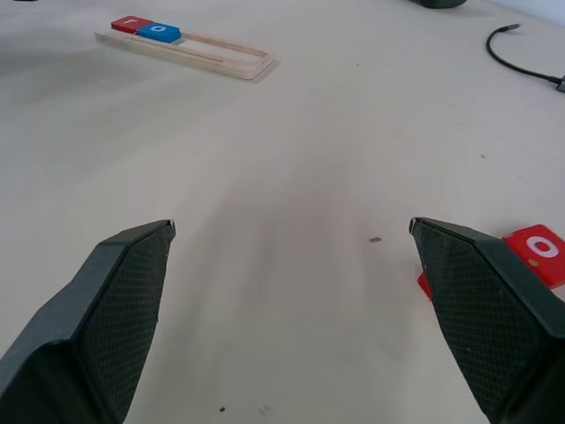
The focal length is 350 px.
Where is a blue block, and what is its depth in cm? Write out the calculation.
Pixel: (163, 33)
Endpoints: (142, 27), (180, 37)
Apparent span = √((180 - 142)² + (37 - 27)²) = 39 px
True span ≈ 3.7 cm
Distance from the camera = focal length × true span / apparent span = 350 × 3.7 / 39 = 33.2 cm
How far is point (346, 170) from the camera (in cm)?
22.9
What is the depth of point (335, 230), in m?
0.186
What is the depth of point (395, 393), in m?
0.123
